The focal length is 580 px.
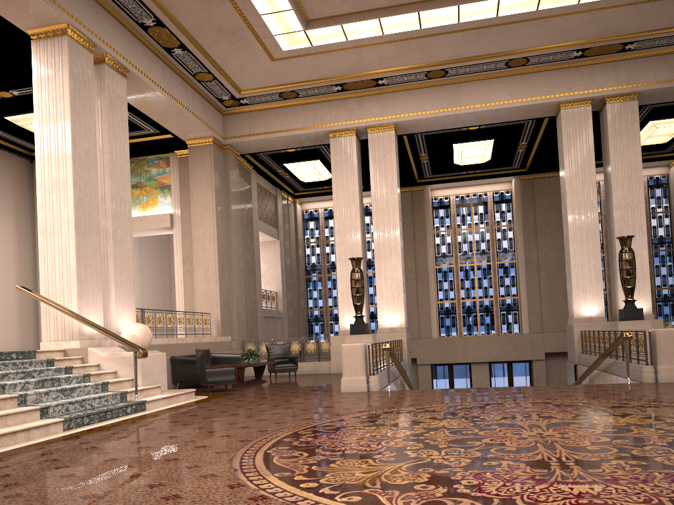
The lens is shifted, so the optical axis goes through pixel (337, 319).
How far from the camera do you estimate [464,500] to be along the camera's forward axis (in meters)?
3.22

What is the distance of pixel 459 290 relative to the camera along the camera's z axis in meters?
21.7

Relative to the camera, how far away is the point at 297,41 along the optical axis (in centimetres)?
1243

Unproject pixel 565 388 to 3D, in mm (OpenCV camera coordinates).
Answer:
(3359, 1028, 8515)

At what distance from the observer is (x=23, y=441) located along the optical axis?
6101 millimetres

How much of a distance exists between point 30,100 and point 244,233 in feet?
20.8

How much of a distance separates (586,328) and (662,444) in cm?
988

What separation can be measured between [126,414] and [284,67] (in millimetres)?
9304

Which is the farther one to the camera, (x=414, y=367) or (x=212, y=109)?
(x=414, y=367)

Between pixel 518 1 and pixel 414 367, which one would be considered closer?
pixel 518 1

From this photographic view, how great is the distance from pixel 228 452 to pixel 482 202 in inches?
737

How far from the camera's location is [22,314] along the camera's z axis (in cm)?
1594

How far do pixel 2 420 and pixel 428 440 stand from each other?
4.54 m

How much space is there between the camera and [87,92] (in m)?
10.1

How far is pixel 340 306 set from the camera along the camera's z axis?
15.2 meters

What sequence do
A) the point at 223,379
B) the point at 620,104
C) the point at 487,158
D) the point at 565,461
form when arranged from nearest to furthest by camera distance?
the point at 565,461
the point at 223,379
the point at 620,104
the point at 487,158

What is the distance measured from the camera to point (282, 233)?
68.8ft

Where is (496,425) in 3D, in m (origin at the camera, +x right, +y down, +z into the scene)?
(1.55, 1.04, 5.65)

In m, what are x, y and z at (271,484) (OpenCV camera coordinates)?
(-0.43, 1.09, 3.80)

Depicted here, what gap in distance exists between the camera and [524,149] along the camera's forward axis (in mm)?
18193

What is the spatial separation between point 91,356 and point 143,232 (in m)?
8.12

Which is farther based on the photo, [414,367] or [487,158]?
[414,367]

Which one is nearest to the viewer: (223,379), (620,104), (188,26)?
(223,379)
